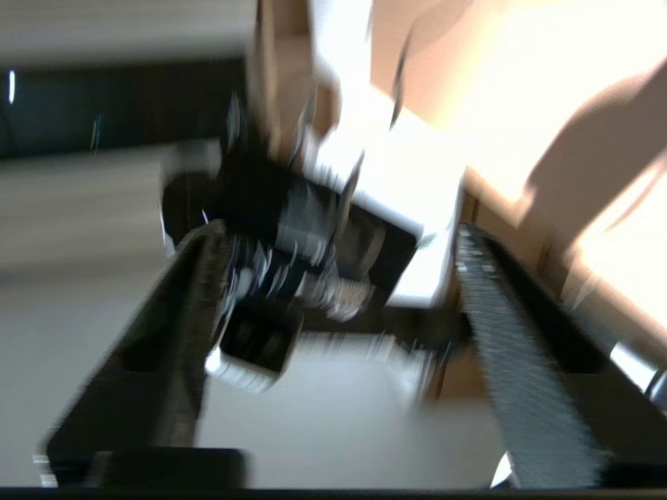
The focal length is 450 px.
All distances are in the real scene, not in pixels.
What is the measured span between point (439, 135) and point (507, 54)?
8.81 inches

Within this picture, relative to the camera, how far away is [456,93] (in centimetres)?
75.2

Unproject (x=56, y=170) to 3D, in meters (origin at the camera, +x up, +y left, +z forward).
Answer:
(0.494, 1.722, 2.669)

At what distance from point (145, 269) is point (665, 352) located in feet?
10.29

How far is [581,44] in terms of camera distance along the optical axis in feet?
1.64

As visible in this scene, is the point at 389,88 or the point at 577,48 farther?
the point at 389,88

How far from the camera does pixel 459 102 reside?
74.6 centimetres

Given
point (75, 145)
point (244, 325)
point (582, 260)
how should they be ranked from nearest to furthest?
1. point (244, 325)
2. point (582, 260)
3. point (75, 145)

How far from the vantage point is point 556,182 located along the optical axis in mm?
566

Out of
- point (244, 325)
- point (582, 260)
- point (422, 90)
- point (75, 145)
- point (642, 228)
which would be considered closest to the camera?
point (244, 325)

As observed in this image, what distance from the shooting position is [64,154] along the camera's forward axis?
268.5cm

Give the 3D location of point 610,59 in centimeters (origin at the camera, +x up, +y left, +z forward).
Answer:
(19.2, -27.8, 46.8)

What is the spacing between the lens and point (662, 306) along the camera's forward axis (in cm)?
45.3

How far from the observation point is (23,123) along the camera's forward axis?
99.10 inches

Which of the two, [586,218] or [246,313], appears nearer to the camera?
[246,313]

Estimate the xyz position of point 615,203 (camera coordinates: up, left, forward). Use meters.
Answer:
(0.048, -0.294, 0.487)

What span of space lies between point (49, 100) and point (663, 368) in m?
3.00

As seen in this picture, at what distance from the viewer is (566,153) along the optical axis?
1.780 ft

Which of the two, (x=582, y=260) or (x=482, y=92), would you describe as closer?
(x=582, y=260)

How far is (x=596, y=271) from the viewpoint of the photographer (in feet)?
1.71

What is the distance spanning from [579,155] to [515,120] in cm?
12.1

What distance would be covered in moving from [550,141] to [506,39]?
0.521 ft

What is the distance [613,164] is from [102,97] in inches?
109.16
